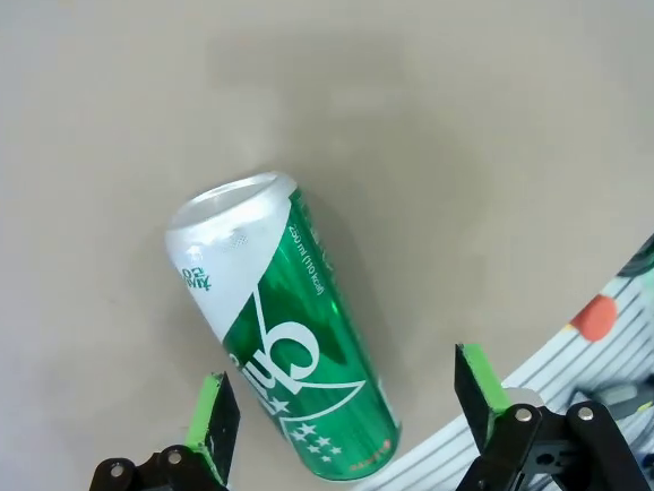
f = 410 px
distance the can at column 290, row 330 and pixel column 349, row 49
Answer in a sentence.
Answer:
It comes to 113 mm.
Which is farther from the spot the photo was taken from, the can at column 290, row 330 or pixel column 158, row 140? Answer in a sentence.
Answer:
Pixel column 158, row 140 lies farther out.
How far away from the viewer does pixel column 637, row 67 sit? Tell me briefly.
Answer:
Roughly 174 mm.
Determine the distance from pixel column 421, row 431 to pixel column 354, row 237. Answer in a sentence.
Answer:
It's about 131 mm.
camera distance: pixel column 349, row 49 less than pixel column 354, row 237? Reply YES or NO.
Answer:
YES
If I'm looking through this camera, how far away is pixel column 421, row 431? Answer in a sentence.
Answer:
That's 225 mm.
